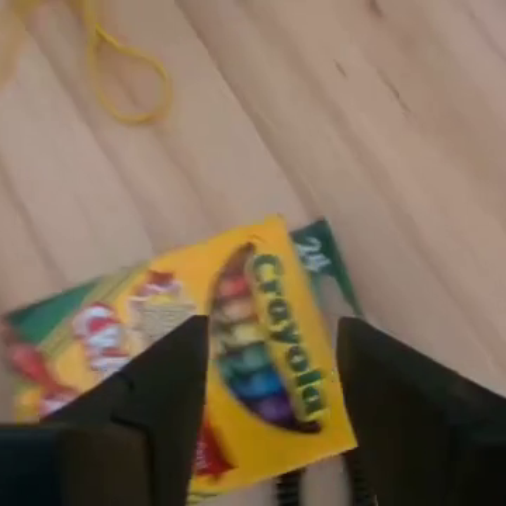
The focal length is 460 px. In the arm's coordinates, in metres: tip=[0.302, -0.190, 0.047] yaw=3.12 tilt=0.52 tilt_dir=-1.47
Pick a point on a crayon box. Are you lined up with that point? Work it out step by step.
Crayon box: at (231, 360)
Going straight down, the gripper lands at: (279, 332)
Gap right in the image ≈ -0.015 m
Gap up in the image ≈ -0.008 m
Image right, in the arm's axes = (cos(yaw), sin(yaw)) = (cos(3.12), sin(3.12)) = (-1.000, 0.022)
Image up, in the arm's axes = (-sin(yaw), cos(yaw)) = (-0.022, -1.000)
Move = gap right · image right + gap up · image up = -0.015 · (-1.000, 0.022) + (-0.008) · (-0.022, -1.000) = (0.015, 0.008) m
New position = tip + move = (0.302, -0.190) + (0.015, 0.008) = (0.317, -0.182) m
Distance to move = √(0.015² + 0.008²) = 0.017 m
Lined up (within 0.02 m)? 0.017 < 0.02, so yes
